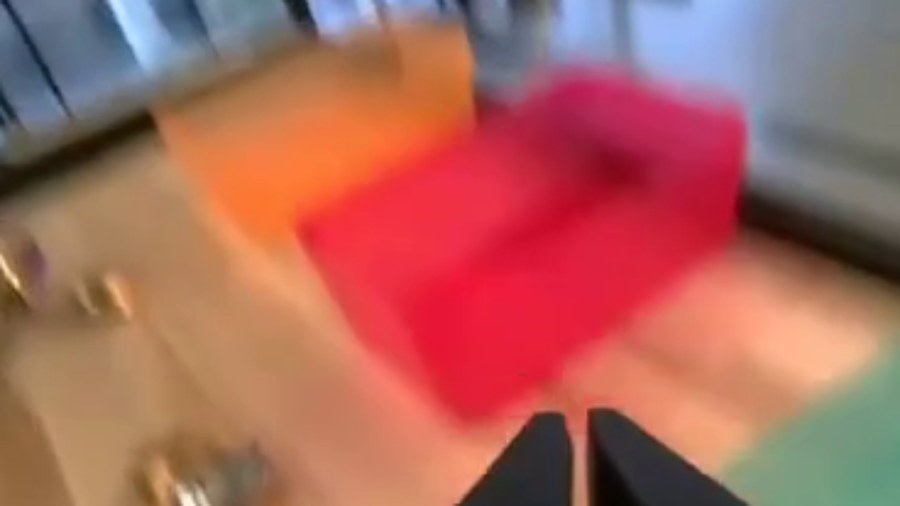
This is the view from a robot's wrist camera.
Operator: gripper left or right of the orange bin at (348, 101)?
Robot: right
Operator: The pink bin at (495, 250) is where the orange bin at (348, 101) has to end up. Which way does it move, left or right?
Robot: right
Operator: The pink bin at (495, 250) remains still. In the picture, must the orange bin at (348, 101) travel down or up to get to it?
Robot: down
